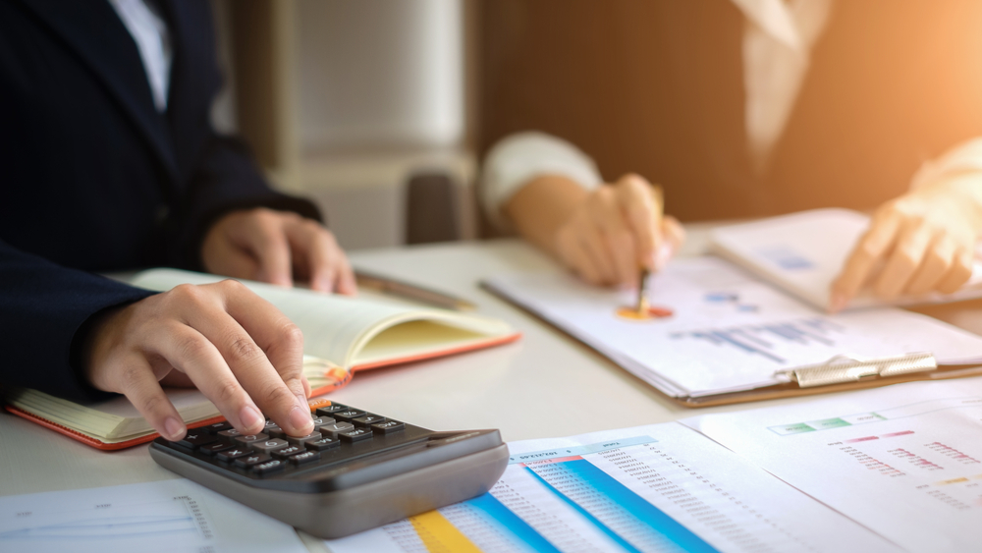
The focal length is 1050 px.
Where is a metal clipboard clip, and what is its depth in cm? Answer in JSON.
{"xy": [857, 368], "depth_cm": 60.2}
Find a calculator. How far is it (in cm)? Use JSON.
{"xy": [339, 470], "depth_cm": 45.6}
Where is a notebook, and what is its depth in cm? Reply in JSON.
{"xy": [323, 363], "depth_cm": 59.6}
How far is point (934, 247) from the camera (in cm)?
75.4
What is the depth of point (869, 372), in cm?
60.4
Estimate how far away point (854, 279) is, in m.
0.745
